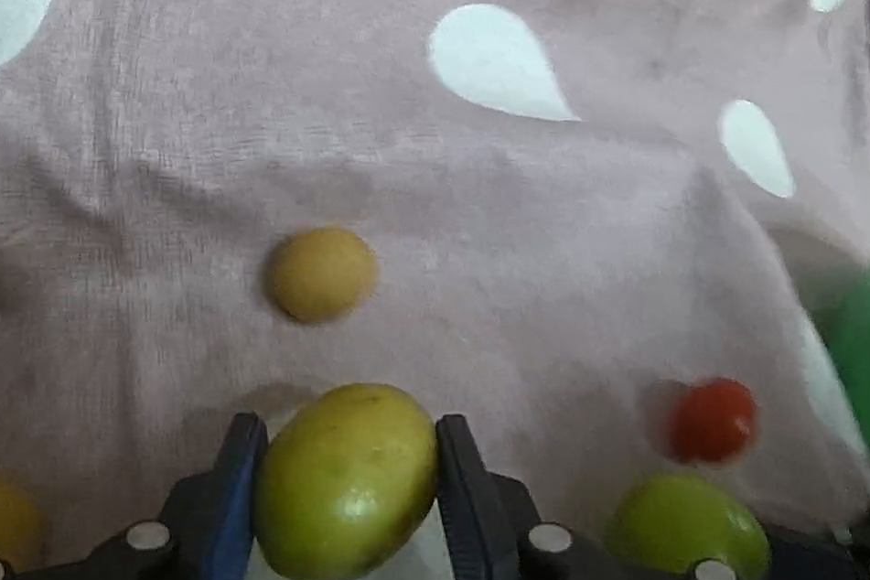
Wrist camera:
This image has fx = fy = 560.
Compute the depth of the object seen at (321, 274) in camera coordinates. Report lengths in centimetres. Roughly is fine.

14

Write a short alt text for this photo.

Black gripper jaws grasp a shiny yellow-green fruit above a patterned cloth.

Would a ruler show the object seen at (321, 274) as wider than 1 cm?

yep

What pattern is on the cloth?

It has white teardrop shapes on a dusty pink background.

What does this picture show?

A gripper is holding a yellow-green fruit over a pinkish cloth, with a few other round, fruit-like items lying around it.

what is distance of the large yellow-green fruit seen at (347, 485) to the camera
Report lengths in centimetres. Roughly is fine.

9

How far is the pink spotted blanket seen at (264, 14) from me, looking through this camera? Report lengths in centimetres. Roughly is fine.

15

